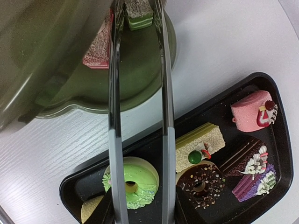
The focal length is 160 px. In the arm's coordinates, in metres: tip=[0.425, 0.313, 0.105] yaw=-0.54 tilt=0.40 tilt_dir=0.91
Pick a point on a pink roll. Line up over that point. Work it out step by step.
Pink roll: at (252, 117)
Where the gripper would land: (140, 148)
Offset right in the image ≈ 0.128 m
Offset up in the image ≈ 0.039 m
Image right, in the arm's axes = (cos(yaw), sin(yaw)) = (cos(-0.54), sin(-0.54)) = (0.858, -0.514)
Image up, in the arm's axes = (-sin(yaw), cos(yaw)) = (0.514, 0.858)
Move = offset right * image right + offset up * image up = 0.128 * (0.858, -0.514) + 0.039 * (0.514, 0.858) = (0.130, -0.032) m
Target = tip + move = (0.425, 0.313) + (0.130, -0.032) = (0.555, 0.281) m
Distance to move = sqrt(0.130^2 + (-0.032)^2) = 0.134 m
Lined up to begin with (within 0.02 m)? 0.134 >= 0.02, so no
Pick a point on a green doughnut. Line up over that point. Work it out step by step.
Green doughnut: at (133, 179)
Where the gripper would land: (140, 148)
Offset right in the image ≈ -0.010 m
Offset up in the image ≈ -0.028 m
Image right, in the arm's axes = (cos(yaw), sin(yaw)) = (cos(-0.54), sin(-0.54)) = (0.858, -0.514)
Image up, in the arm's axes = (-sin(yaw), cos(yaw)) = (0.514, 0.858)
Move = offset right * image right + offset up * image up = -0.010 * (0.858, -0.514) + (-0.028) * (0.514, 0.858) = (-0.023, -0.019) m
Target = tip + move = (0.425, 0.313) + (-0.023, -0.019) = (0.402, 0.294) m
Distance to move = sqrt((-0.023)^2 + (-0.019)^2) = 0.030 m
Lined up to begin with (within 0.02 m)? 0.030 >= 0.02, so no
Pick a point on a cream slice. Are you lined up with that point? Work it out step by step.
Cream slice: at (201, 142)
Where the gripper would land: (140, 148)
Offset right in the image ≈ 0.064 m
Offset up in the image ≈ 0.014 m
Image right, in the arm's axes = (cos(yaw), sin(yaw)) = (cos(-0.54), sin(-0.54)) = (0.858, -0.514)
Image up, in the arm's axes = (-sin(yaw), cos(yaw)) = (0.514, 0.858)
Move = offset right * image right + offset up * image up = 0.064 * (0.858, -0.514) + 0.014 * (0.514, 0.858) = (0.062, -0.021) m
Target = tip + move = (0.425, 0.313) + (0.062, -0.021) = (0.487, 0.292) m
Distance to move = sqrt(0.062^2 + (-0.021)^2) = 0.065 m
Lined up (within 0.02 m)? 0.065 >= 0.02, so no
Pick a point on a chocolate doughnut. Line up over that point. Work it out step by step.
Chocolate doughnut: at (201, 184)
Where the gripper would land: (140, 148)
Offset right in the image ≈ 0.075 m
Offset up in the image ≈ -0.047 m
Image right, in the arm's axes = (cos(yaw), sin(yaw)) = (cos(-0.54), sin(-0.54)) = (0.858, -0.514)
Image up, in the arm's axes = (-sin(yaw), cos(yaw)) = (0.514, 0.858)
Move = offset right * image right + offset up * image up = 0.075 * (0.858, -0.514) + (-0.047) * (0.514, 0.858) = (0.040, -0.079) m
Target = tip + move = (0.425, 0.313) + (0.040, -0.079) = (0.465, 0.234) m
Distance to move = sqrt(0.040^2 + (-0.079)^2) = 0.089 m
Lined up to begin with (within 0.02 m)? 0.089 >= 0.02, so no
